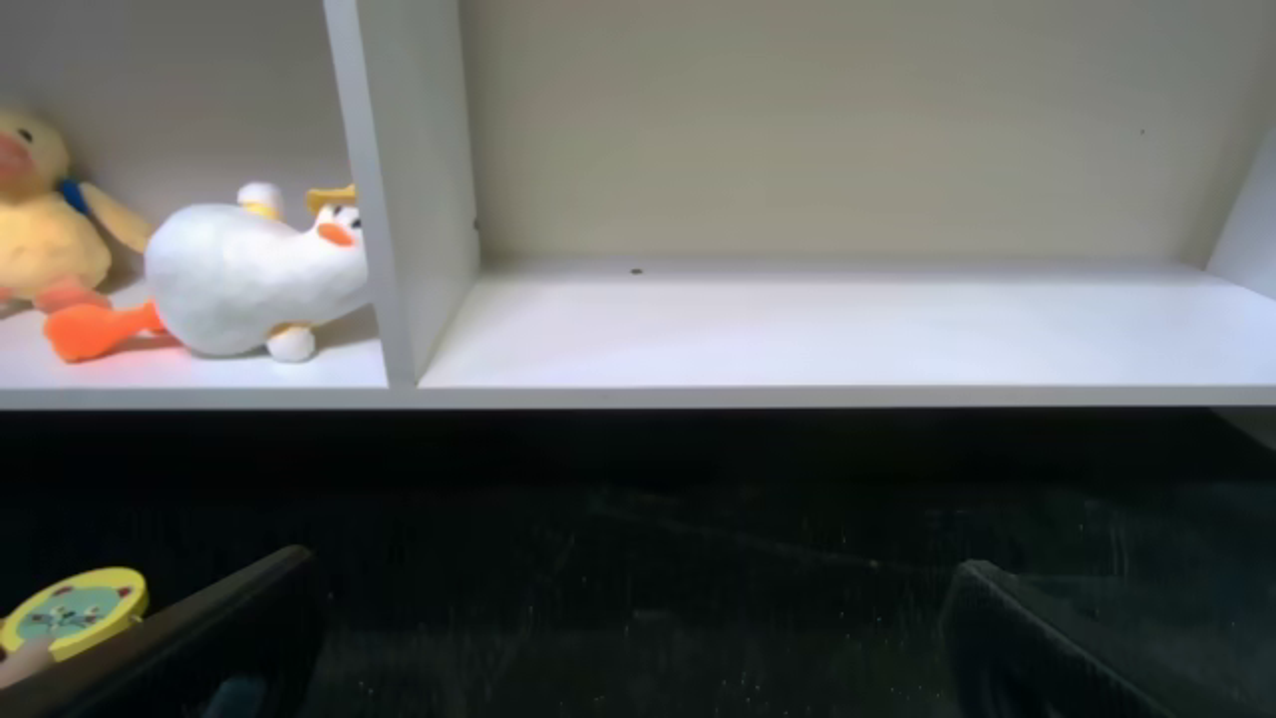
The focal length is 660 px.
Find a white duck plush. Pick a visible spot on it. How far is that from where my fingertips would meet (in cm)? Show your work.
Where the fingertips would meet: at (636, 565), depth ≈ 9.9 cm
White duck plush: at (254, 280), depth ≈ 31.4 cm
Forward = object depth - fingertip depth = 31.4 - 9.9 = 21.5 cm
Right of the fingertips ≈ -18.4 cm
Down from the fingertips ≈ -7.2 cm
Distance = √(forward² + right² + down²) = √(21.5² + (-18.4)² + (-7.2)²) = 29.2 cm
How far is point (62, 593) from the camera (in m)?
0.289
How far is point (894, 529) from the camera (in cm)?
35.8
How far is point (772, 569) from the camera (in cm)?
33.1
